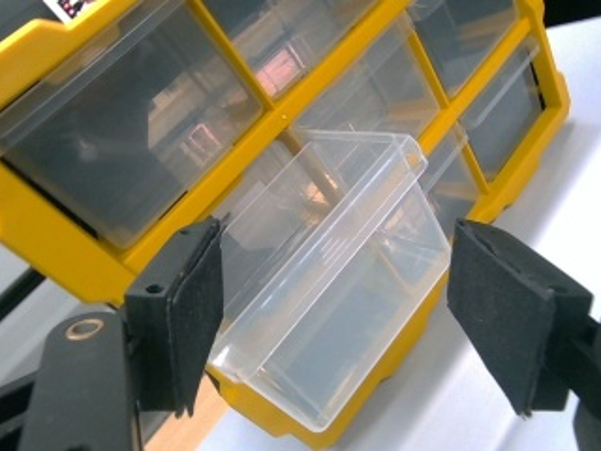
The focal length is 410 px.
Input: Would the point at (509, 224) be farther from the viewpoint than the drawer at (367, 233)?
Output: Yes
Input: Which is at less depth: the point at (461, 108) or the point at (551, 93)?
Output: point at (461, 108)
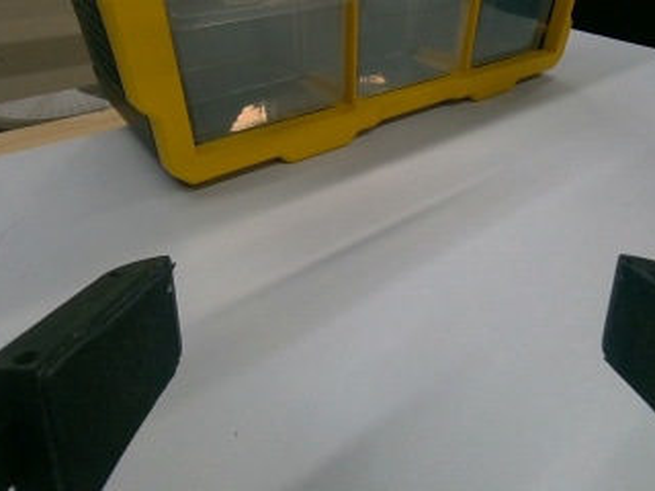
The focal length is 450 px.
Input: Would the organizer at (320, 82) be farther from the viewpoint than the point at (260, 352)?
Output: Yes
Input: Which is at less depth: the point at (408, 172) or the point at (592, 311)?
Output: point at (592, 311)
